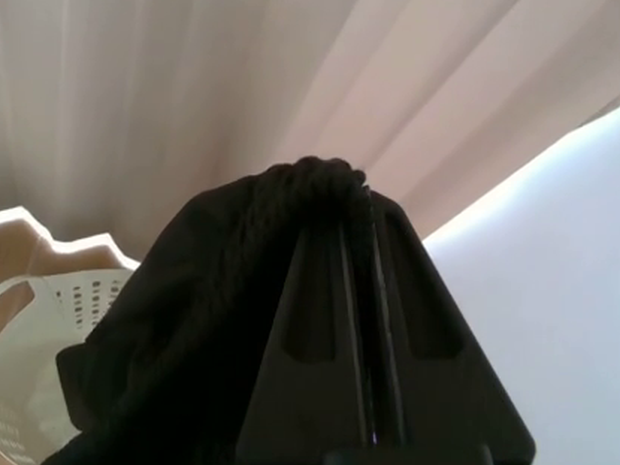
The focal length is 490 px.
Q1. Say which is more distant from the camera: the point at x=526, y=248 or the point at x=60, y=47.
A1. the point at x=526, y=248

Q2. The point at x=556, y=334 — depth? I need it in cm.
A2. ~74.6 centimetres

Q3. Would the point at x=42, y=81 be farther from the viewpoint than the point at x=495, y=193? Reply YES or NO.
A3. NO

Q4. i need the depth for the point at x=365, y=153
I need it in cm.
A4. ~87.5 centimetres

